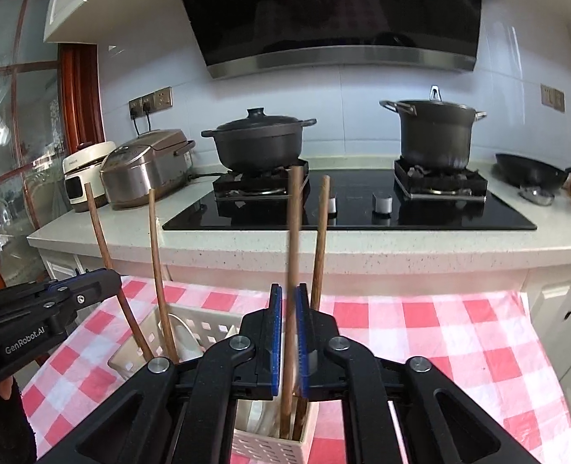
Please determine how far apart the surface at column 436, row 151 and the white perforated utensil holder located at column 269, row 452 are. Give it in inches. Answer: 23.7
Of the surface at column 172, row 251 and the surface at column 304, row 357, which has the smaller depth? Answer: surface at column 304, row 357
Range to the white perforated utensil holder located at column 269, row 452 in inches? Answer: 6.2
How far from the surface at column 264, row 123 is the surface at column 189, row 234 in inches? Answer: 11.7
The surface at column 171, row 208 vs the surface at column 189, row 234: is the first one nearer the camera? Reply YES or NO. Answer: NO
